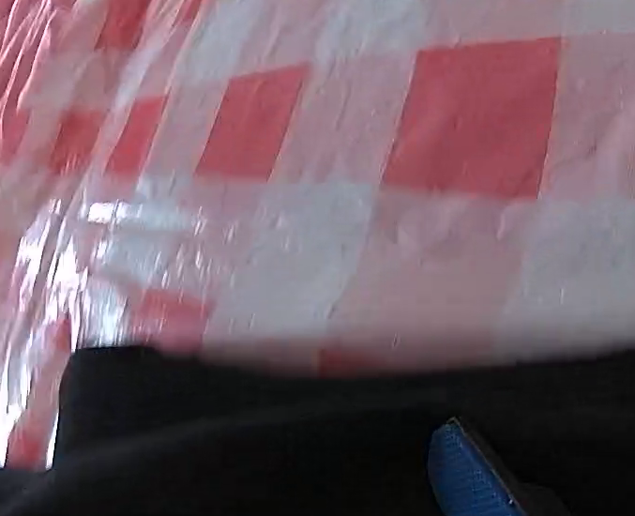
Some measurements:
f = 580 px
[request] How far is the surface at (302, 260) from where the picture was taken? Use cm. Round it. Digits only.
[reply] 21
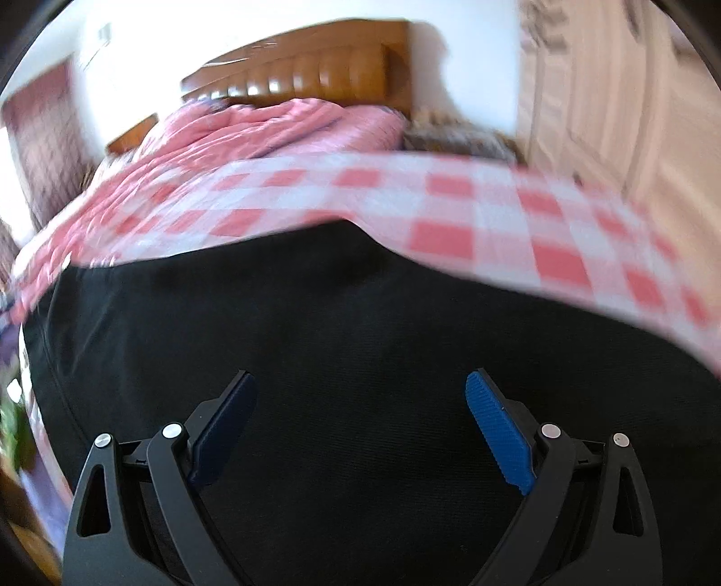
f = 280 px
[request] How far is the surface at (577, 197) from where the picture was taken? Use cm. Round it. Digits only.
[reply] 28
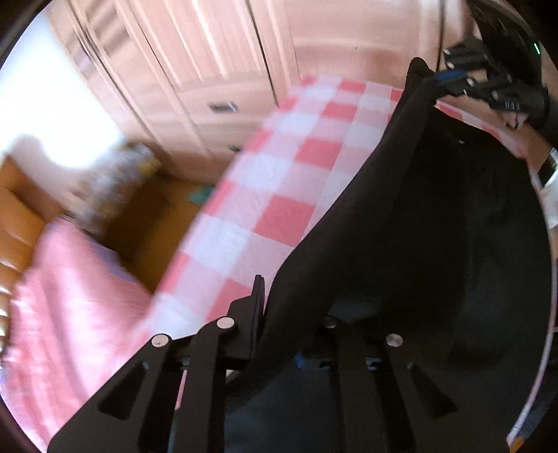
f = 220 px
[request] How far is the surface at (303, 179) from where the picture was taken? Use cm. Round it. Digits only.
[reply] 26
